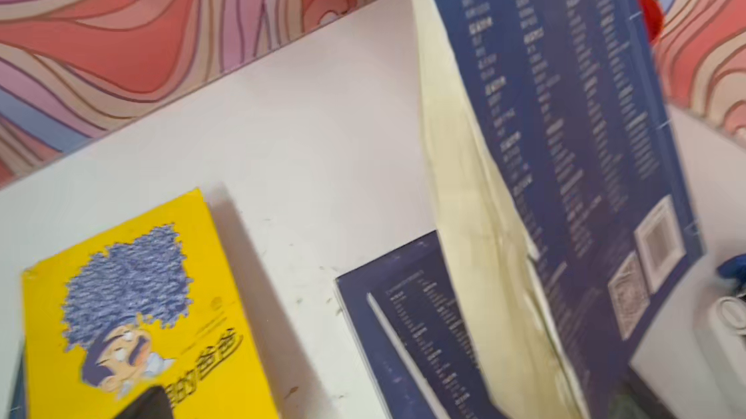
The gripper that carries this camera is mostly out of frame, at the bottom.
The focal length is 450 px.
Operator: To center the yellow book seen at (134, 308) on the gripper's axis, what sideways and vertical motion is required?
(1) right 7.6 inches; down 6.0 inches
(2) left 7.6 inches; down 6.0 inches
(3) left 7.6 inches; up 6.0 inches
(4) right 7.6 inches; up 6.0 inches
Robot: 2
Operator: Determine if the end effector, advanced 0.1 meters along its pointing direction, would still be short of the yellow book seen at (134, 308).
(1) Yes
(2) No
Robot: 1
